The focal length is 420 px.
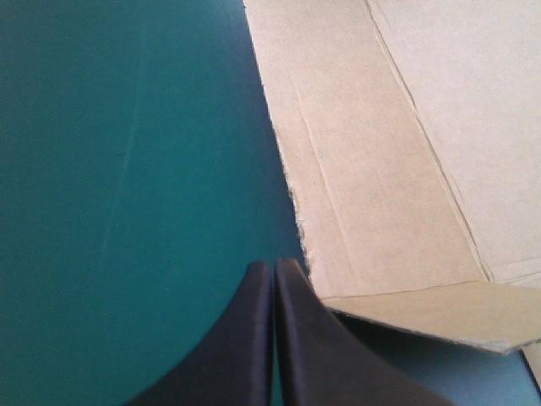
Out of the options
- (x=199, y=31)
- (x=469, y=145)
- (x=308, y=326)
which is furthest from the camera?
(x=199, y=31)

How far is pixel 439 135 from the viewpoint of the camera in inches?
10.06

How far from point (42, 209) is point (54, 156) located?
4.4 cm

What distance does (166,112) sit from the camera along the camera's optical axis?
1.038ft

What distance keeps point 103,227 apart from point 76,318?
0.193 feet

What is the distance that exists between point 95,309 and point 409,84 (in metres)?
0.246

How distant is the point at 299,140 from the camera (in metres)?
0.277

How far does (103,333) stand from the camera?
0.828 feet

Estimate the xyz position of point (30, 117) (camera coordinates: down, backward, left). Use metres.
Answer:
(-0.054, -0.348, 0.195)

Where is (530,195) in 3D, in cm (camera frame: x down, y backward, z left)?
(0.7, -22.8, -14.2)

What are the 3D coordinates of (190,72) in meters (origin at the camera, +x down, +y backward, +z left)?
(-0.086, -0.328, 0.060)

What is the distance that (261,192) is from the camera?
26.8 cm

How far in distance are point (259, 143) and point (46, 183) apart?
163 mm

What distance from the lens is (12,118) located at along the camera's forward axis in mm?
352

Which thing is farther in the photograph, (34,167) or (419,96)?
(34,167)

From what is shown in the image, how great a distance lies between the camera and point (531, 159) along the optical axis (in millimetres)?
236

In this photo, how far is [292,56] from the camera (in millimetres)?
310

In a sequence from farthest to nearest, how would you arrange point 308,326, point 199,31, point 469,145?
point 199,31 → point 469,145 → point 308,326

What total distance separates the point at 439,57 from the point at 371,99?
0.173 feet

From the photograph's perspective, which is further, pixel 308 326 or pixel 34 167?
pixel 34 167

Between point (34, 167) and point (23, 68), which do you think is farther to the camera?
point (23, 68)

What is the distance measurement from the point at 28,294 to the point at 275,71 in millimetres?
227

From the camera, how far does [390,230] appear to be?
238mm
